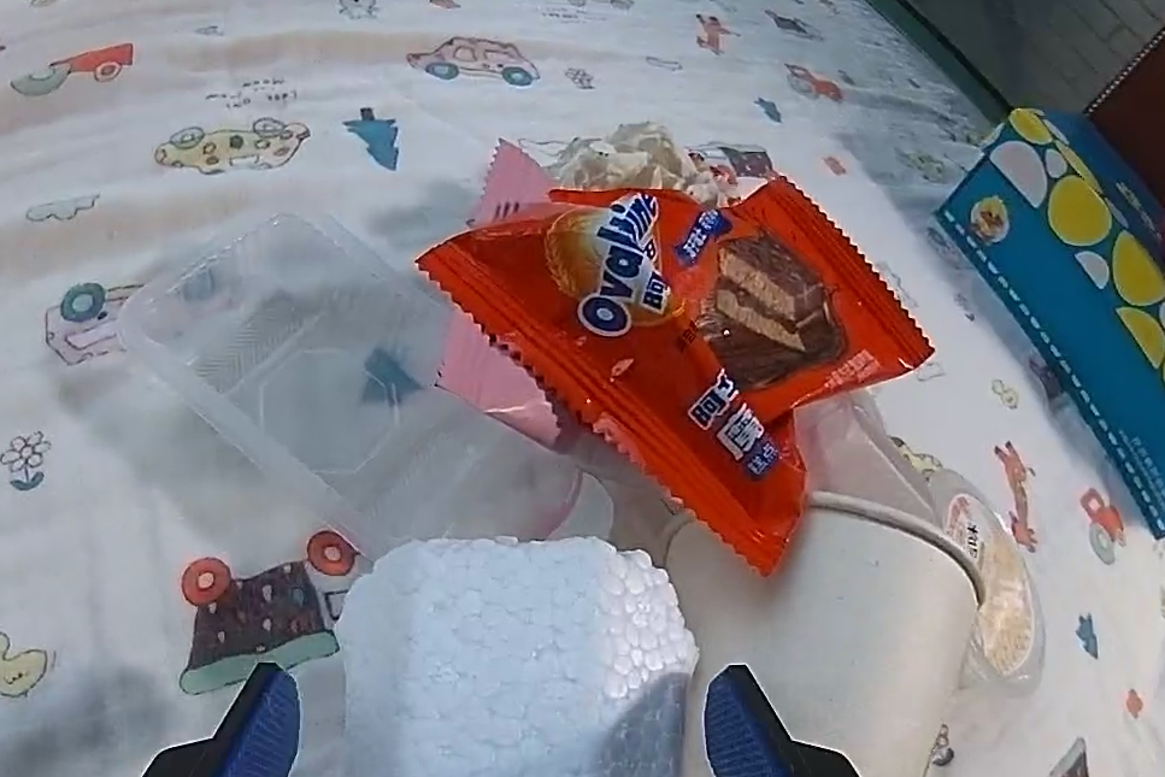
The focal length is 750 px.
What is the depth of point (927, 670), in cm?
12.8
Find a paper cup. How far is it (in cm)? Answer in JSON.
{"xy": [855, 635], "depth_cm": 12.7}
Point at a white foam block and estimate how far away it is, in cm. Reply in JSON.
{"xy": [513, 684], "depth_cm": 11.6}
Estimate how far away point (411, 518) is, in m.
0.175
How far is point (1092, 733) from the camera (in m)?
0.209
